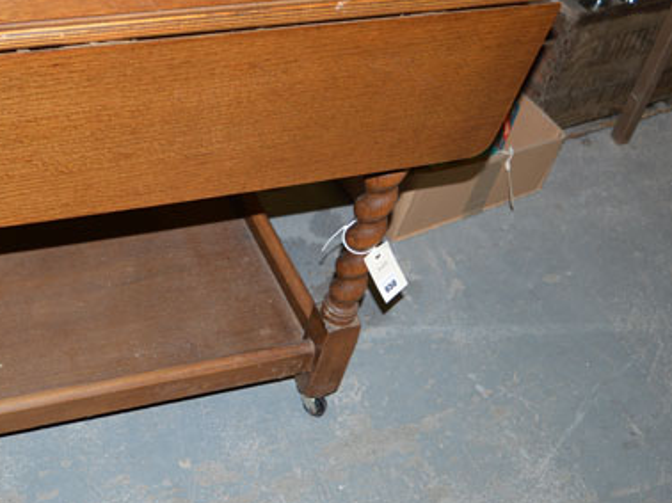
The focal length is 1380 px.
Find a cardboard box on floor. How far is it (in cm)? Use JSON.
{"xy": [479, 176], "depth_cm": 190.2}
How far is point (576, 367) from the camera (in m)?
1.76
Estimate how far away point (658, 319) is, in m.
1.84
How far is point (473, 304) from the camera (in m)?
1.83
